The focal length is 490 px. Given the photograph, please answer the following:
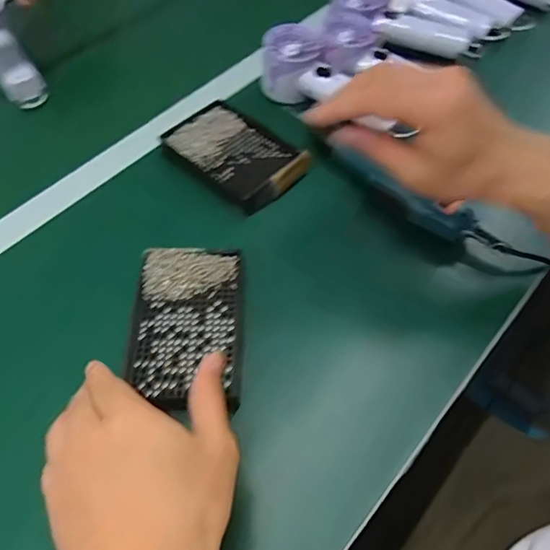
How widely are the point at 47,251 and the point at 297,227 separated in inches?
11.09

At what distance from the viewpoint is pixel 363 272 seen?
1.610 ft

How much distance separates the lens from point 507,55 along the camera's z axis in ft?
2.12

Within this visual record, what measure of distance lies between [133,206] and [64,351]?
182mm

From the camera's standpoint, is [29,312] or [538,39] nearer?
[29,312]

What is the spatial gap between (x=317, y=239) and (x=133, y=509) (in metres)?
0.31

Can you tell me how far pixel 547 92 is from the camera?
27.77 inches

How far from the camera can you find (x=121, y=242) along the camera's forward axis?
1.798 feet

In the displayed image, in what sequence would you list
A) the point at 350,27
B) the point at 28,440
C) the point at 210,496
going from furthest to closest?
the point at 350,27 > the point at 28,440 > the point at 210,496

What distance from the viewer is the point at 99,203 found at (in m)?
0.54

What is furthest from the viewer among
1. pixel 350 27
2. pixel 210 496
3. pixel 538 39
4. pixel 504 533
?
pixel 538 39

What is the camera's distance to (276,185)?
47.2 cm

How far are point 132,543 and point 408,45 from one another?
2.023 feet

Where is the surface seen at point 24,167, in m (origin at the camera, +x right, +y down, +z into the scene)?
(-0.564, -0.242, 1.097)

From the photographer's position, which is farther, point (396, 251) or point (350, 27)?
point (350, 27)

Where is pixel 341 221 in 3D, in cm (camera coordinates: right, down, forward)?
(6.5, -5.1, 47.0)

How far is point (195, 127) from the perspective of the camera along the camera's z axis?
534 mm

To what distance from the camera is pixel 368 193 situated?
44.6 cm

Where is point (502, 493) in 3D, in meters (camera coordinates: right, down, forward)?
(0.207, 0.198, 0.441)

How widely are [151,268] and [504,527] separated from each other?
15.10 inches

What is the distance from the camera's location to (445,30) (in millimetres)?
613

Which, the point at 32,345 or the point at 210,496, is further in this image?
the point at 32,345

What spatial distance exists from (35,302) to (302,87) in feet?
1.26
